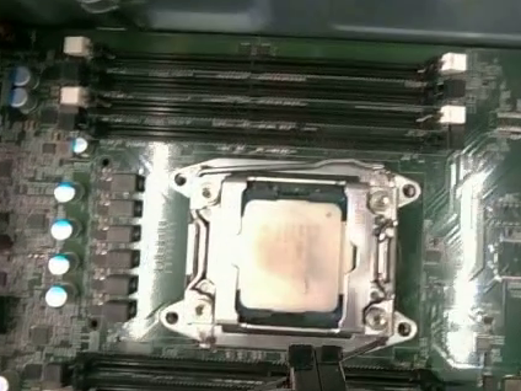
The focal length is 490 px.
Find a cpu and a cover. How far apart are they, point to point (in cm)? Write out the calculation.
Cpu: pixel (290, 253), depth ~ 19.2 cm
Cover: pixel (376, 248), depth ~ 19.4 cm
Offset in the image plane ~ 3.4 cm
Depth offset = 19.4 - 19.2 = 0.2 cm
Total distance = sqrt(offset in the image plane**2 + depth offset**2) = sqrt(3.4**2 + 0.2**2) = 3.4 cm
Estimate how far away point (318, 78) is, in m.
0.20
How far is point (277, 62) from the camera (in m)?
0.20
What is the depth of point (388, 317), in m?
0.19
